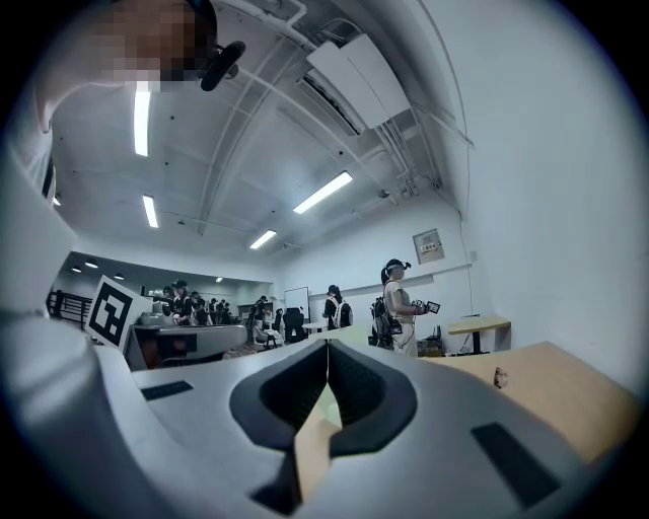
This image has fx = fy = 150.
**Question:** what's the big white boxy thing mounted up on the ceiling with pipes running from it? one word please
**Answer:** ac

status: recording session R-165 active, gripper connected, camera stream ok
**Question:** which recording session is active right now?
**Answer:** session R-165

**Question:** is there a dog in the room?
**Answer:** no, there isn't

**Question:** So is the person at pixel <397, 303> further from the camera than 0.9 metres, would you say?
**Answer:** Yep.

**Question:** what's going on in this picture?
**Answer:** a fisheye view past a gripper's dark fingers shows a white-walled room with several people, some wearing backpacks and headgear, and tables around them.

